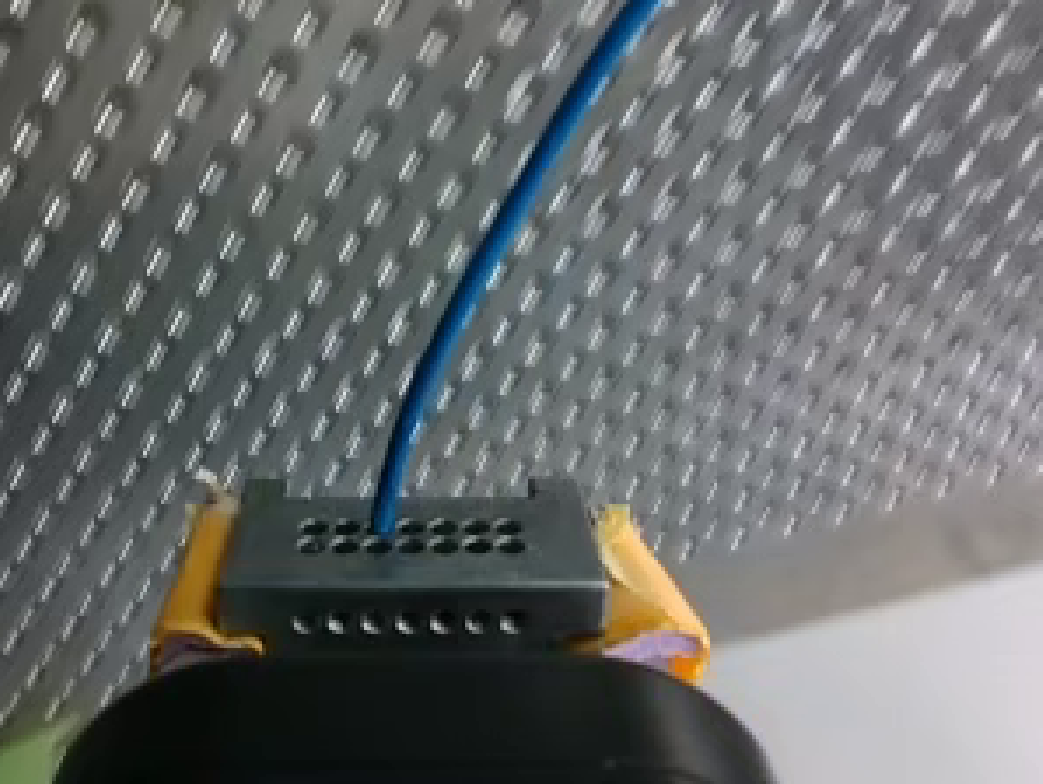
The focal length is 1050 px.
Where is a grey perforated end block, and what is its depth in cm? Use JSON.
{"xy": [484, 579], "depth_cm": 11.0}
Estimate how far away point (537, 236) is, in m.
0.298
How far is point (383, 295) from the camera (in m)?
0.302
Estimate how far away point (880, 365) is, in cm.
35.3
